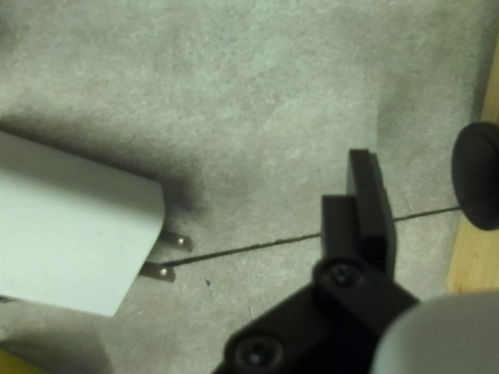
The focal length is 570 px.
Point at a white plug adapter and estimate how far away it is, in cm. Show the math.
Position in the image: (45, 223)
Opposite edges: (22, 299), (70, 153)
Apparent span = sqrt((70 - 22)^2 + (299 - 153)^2) = 154 px
Actual span: about 4.2 cm
Distance from the camera = focal length * actual span / apparent span = 570 * 4.2 / 154 = 15.5 cm
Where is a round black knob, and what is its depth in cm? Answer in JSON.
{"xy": [487, 175], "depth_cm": 16.4}
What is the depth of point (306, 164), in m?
0.192
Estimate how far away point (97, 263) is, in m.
0.157
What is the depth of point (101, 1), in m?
0.148
